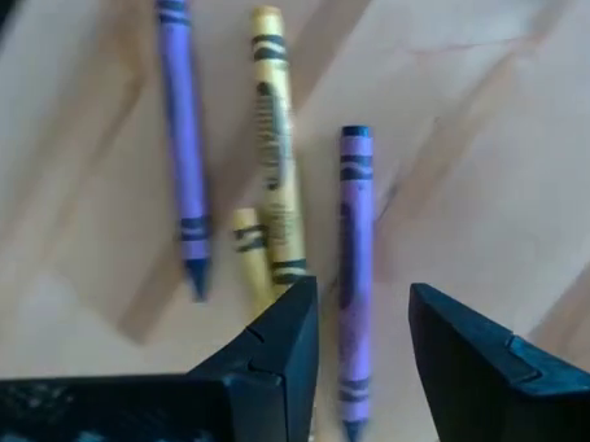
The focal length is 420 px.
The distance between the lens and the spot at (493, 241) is 108mm.
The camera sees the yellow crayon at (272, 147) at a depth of 118mm.
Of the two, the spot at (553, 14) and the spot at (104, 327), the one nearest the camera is the spot at (553, 14).
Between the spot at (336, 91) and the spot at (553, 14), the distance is 59mm.
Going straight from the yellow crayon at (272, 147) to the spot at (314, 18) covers 38mm.
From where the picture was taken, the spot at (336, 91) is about 117mm away.
